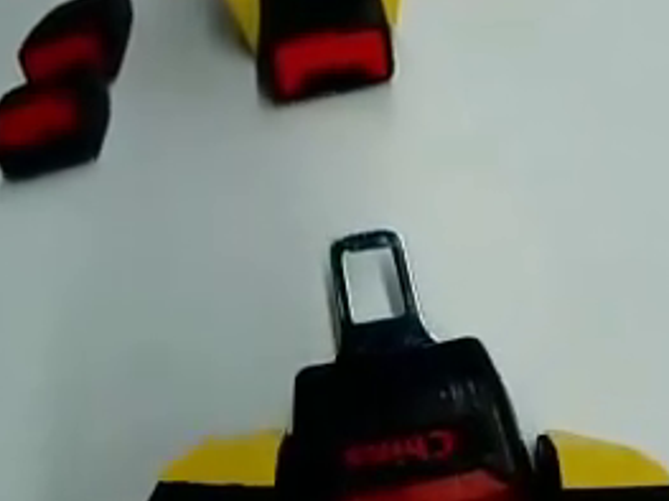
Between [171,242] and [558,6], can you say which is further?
[558,6]

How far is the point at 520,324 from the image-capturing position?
5.60 inches

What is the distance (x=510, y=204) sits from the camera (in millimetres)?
166

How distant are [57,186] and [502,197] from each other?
17.5cm

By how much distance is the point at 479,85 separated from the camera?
0.661 ft

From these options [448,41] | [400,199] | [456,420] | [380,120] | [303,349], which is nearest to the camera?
[456,420]

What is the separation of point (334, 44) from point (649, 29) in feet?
0.513

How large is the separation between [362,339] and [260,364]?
0.031 meters

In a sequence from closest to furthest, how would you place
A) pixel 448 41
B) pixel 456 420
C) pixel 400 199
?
pixel 456 420, pixel 400 199, pixel 448 41

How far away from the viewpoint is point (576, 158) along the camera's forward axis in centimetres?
17.2

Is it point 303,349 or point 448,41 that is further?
point 448,41

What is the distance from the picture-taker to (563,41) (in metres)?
0.212

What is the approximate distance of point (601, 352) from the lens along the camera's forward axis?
13.3 centimetres

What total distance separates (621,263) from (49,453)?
0.182 metres

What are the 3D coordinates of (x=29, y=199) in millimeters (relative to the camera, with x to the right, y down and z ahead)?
(-130, -19, 202)

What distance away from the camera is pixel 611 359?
0.131 meters

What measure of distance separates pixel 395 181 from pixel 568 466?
114mm

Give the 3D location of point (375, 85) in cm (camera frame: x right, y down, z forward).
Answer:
(1.6, -6.6, 20.9)

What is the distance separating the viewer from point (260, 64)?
212 mm

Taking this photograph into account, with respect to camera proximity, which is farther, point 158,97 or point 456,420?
point 158,97

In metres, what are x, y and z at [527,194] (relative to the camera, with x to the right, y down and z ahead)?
(0.063, -0.018, 0.167)

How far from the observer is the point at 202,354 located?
152 millimetres

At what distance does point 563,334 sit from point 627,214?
0.166 feet
